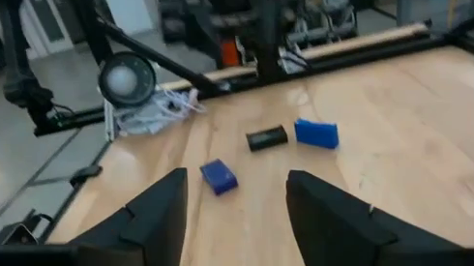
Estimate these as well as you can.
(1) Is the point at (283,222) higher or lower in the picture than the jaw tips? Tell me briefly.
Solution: The point at (283,222) is lower in the picture.
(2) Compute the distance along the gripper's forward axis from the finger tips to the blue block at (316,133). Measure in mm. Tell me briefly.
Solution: Something like 330 millimetres.
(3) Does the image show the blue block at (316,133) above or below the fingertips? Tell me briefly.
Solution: In the image, the blue block at (316,133) is above the fingertips.
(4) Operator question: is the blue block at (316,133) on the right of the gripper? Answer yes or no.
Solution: Yes
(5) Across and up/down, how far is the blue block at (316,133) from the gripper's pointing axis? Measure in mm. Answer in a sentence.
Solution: It's 153 millimetres to the right and 117 millimetres down in the gripper's frame.
